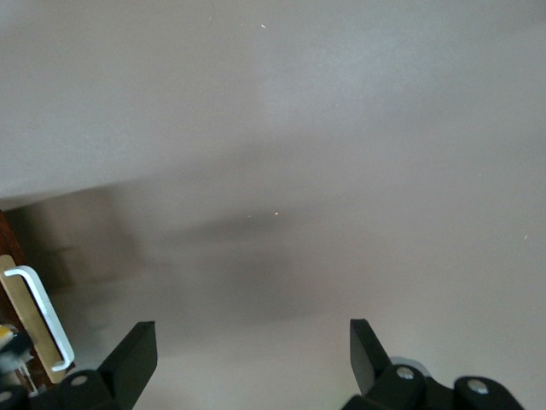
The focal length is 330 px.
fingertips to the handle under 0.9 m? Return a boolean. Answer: True
